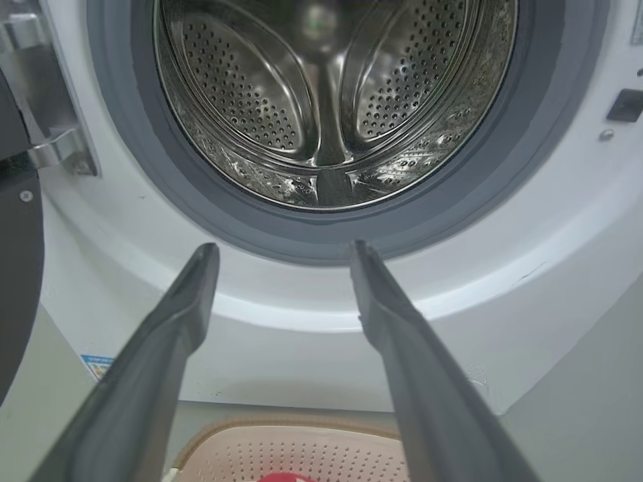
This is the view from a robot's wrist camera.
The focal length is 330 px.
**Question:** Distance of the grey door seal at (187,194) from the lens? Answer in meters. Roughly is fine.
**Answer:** about 0.28 m

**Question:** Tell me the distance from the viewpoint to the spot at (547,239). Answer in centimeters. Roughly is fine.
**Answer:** about 31 cm

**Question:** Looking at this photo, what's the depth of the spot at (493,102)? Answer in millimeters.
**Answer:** about 301 mm

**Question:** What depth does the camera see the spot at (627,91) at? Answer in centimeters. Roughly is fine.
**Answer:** about 23 cm

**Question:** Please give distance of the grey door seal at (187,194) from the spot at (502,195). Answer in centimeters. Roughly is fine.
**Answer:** about 27 cm

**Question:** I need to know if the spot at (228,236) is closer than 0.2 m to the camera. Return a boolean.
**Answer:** false

